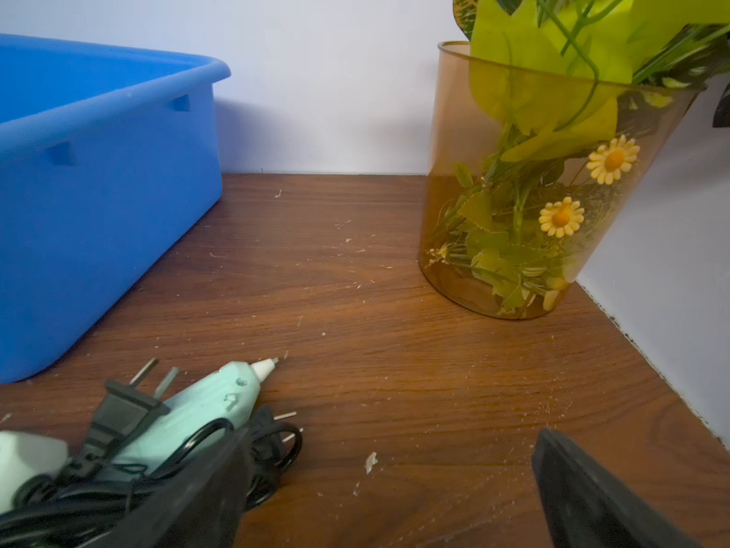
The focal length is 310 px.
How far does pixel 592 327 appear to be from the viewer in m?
0.26

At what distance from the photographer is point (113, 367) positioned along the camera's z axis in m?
0.21

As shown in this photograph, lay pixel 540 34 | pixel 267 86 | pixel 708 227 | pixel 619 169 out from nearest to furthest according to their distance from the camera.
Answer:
1. pixel 540 34
2. pixel 619 169
3. pixel 708 227
4. pixel 267 86

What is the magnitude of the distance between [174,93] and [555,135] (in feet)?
0.84

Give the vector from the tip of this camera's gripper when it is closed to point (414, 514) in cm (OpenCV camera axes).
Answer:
(1.5, 6.2, 6.0)

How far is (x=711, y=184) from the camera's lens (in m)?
0.24

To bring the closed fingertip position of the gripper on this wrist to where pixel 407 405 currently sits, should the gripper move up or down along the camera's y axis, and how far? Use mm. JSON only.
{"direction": "down", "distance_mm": 28}

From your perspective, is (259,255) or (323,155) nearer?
(259,255)

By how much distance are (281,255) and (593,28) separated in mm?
270

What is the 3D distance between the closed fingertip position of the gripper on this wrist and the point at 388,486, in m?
0.09

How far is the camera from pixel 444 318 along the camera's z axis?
0.843 feet

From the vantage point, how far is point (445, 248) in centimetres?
26.2

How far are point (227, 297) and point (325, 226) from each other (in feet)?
0.43

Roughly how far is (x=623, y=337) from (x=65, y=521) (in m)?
0.35

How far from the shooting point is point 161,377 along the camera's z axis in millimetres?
203

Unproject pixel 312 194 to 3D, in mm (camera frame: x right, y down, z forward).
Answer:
(-67, -98, 409)

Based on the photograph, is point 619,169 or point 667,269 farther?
point 667,269

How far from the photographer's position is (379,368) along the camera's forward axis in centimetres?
21.7

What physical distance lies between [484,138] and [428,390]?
162 millimetres

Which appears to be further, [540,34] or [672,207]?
[672,207]

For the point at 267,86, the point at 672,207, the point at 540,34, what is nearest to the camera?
the point at 540,34

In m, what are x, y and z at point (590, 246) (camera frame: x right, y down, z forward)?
(0.173, -0.020, 0.227)

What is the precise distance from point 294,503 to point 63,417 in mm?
142

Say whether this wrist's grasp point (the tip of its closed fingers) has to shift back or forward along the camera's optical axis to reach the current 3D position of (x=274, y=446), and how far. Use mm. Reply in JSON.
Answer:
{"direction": "forward", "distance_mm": 54}

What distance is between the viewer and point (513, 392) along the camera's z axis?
8.15 inches

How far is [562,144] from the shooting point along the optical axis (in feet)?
0.58

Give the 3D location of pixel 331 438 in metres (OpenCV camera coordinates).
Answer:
(-0.019, 0.090, 0.180)
